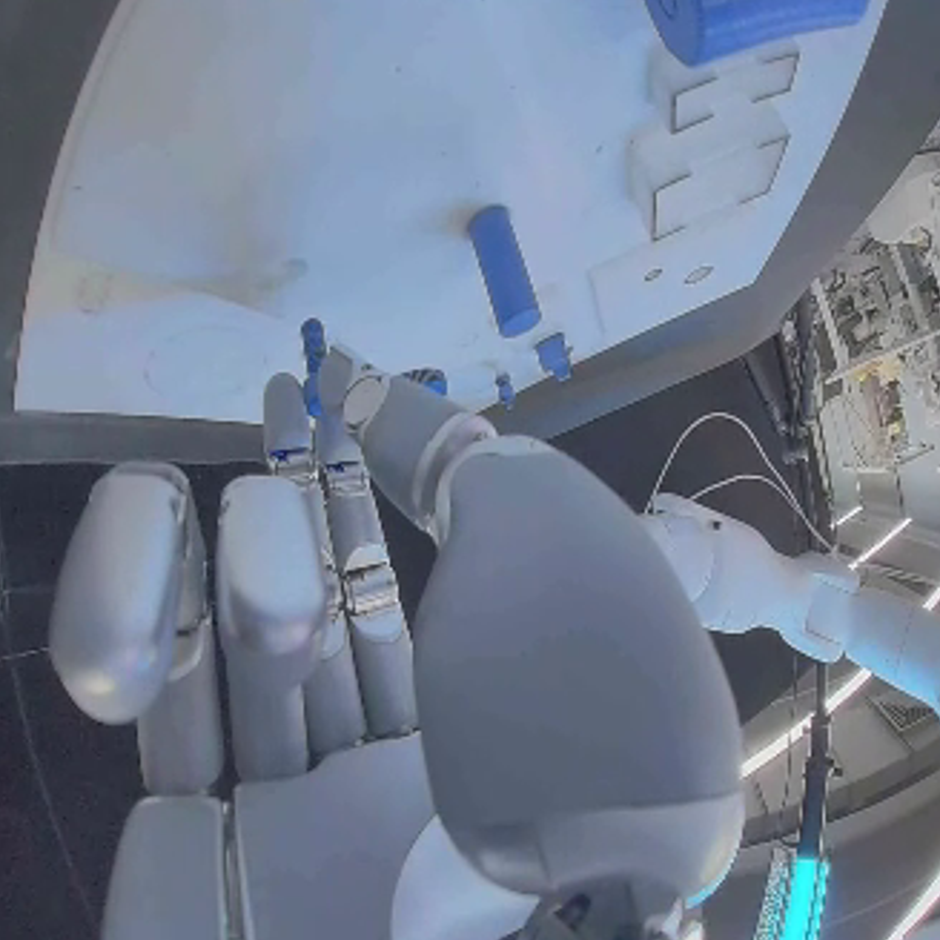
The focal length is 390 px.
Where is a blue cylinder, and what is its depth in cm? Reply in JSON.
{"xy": [497, 250], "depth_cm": 12.3}
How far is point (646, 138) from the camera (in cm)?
11.1
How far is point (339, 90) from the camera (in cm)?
8.0
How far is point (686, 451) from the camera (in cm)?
68.8
